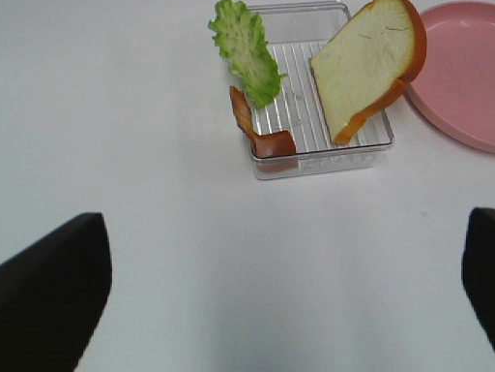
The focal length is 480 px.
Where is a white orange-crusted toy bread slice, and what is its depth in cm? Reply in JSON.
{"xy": [365, 72], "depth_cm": 45.2}
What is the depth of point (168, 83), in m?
0.51
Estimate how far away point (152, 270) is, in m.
0.40
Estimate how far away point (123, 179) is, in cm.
44.2
